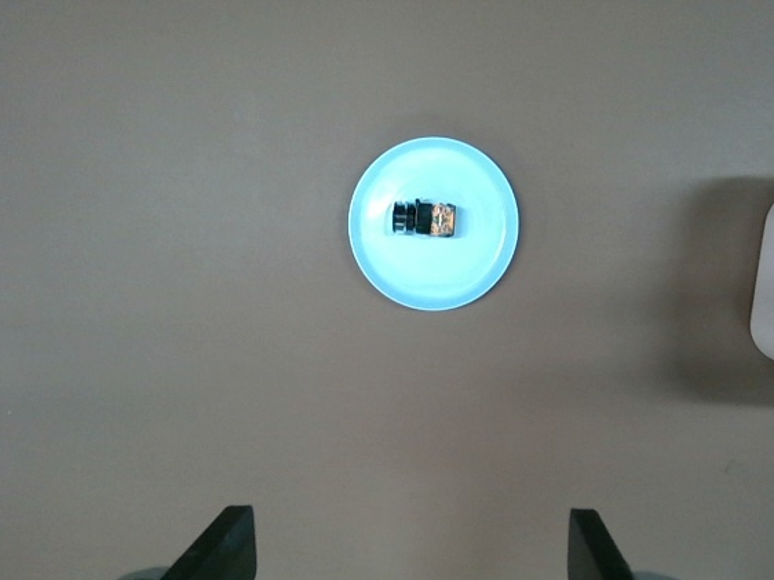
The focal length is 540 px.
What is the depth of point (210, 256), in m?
0.613
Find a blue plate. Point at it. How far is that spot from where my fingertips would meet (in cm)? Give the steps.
Where the fingertips would meet: at (411, 538), depth ≈ 16.4 cm
Blue plate: at (423, 272), depth ≈ 60.5 cm
Ahead = object depth − fingertip depth = 60.5 − 16.4 = 44.1 cm
Right of the fingertips ≈ -1.4 cm
Down from the fingertips ≈ -13.5 cm
Distance = √(ahead² + right² + down²) = √(44.1² + (-1.4)² + (-13.5)²) = 46.1 cm
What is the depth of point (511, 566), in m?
0.669
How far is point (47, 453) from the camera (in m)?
0.662
